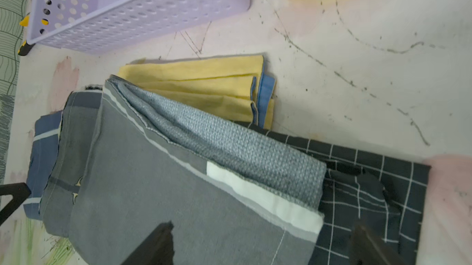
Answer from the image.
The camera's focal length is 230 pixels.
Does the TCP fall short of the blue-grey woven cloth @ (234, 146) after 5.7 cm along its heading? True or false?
True

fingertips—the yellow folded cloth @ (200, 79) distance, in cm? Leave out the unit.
18.6

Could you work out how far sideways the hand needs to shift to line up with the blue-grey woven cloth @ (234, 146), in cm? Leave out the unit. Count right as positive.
-1.9

